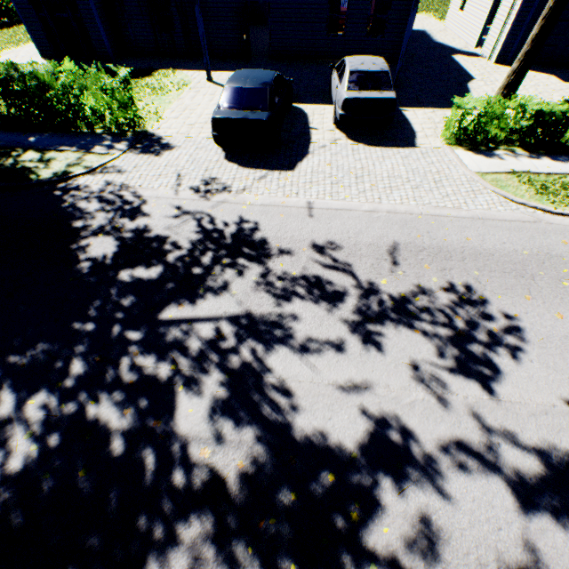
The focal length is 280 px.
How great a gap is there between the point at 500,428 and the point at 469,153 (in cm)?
813

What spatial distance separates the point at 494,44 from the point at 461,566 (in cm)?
2155

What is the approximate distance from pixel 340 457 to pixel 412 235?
4827mm

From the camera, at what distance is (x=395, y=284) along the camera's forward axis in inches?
217

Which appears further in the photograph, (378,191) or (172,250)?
(378,191)

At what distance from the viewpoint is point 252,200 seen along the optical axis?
23.9ft

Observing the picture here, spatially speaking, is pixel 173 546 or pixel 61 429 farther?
pixel 61 429

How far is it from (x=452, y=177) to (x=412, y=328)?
17.7ft

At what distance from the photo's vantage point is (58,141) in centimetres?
922

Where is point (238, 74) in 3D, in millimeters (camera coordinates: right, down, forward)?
(-1397, -6415, 8680)

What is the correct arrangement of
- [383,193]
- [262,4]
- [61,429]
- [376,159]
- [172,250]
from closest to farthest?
[61,429], [172,250], [383,193], [376,159], [262,4]

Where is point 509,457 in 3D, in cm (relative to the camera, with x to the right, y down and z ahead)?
(294, 225, 371)

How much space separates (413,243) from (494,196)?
315 cm

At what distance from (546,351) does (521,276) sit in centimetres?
166

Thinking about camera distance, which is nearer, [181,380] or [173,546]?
[173,546]

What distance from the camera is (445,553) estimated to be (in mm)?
3135

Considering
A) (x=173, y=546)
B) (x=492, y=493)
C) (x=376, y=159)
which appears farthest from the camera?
(x=376, y=159)

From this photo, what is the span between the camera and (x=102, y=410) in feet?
13.4

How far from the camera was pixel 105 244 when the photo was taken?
6266mm

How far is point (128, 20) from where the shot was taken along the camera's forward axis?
49.5ft

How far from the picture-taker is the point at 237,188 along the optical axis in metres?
7.61

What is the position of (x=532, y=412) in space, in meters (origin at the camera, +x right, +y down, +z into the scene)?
(3.53, 1.82, 4.05)

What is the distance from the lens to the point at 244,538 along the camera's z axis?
3217mm
